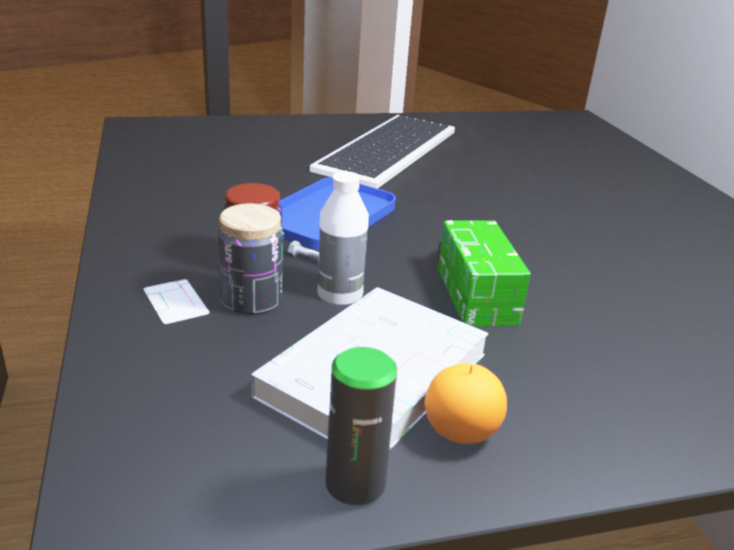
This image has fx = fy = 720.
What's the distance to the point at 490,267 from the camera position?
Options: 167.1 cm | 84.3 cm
84.3 cm
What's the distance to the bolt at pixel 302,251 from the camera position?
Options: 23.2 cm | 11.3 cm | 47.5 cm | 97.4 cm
97.4 cm
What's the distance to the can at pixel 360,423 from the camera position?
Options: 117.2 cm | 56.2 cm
56.2 cm
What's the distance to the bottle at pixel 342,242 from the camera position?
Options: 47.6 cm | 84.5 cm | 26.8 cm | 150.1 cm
84.5 cm
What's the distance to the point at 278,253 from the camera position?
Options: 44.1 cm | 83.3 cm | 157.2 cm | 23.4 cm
83.3 cm
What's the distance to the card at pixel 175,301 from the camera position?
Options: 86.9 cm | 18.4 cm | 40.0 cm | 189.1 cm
86.9 cm
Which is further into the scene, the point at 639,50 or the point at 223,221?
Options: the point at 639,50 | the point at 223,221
the point at 639,50
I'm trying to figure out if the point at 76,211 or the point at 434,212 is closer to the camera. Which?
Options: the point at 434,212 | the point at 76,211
the point at 434,212
